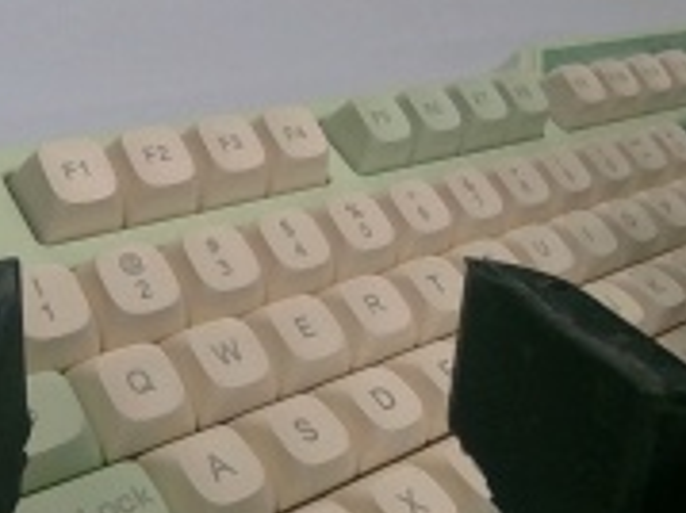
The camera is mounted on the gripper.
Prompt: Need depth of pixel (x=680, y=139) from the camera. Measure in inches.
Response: Approx. 10.9 inches

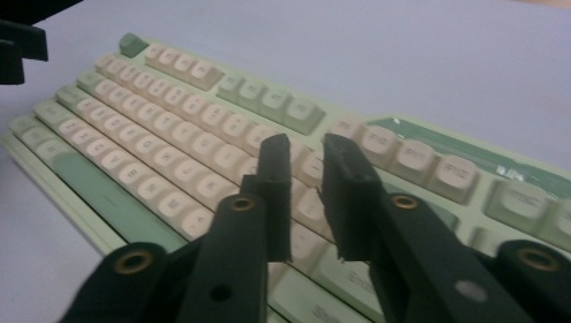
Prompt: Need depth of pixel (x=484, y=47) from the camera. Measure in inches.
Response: Approx. 9.4 inches

